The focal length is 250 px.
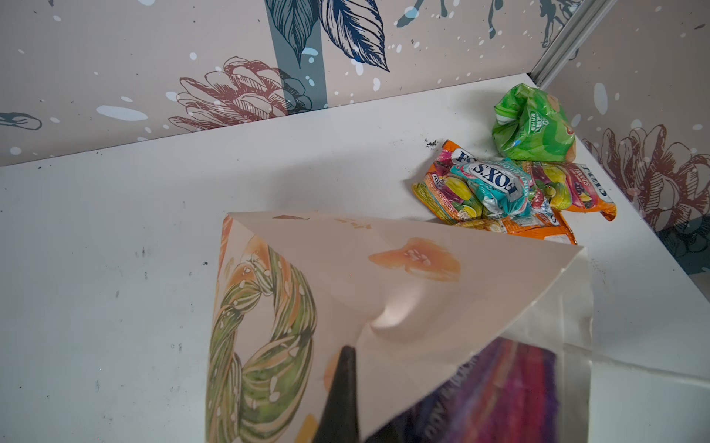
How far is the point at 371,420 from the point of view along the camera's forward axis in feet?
0.204

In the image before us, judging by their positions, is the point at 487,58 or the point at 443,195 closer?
the point at 443,195

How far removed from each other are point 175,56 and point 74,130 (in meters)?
0.230

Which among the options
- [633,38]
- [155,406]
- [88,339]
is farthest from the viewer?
[633,38]

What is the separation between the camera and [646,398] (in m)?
0.356

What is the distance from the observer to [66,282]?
0.364m

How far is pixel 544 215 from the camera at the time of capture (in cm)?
44.5

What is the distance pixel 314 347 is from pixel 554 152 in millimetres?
575

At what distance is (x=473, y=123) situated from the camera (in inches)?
21.65

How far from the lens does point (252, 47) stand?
0.419 metres

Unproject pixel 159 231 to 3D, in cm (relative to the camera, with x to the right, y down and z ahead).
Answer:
(-31.3, 2.4, 40.4)

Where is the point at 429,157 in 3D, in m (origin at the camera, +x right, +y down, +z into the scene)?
(0.154, -0.111, 0.503)

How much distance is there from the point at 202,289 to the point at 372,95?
0.491 meters

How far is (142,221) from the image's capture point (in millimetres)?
409

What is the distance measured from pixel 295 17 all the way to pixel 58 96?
38.7cm

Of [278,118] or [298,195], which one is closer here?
[298,195]

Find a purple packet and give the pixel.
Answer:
[500,383]

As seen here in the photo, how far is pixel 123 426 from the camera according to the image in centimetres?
30.3
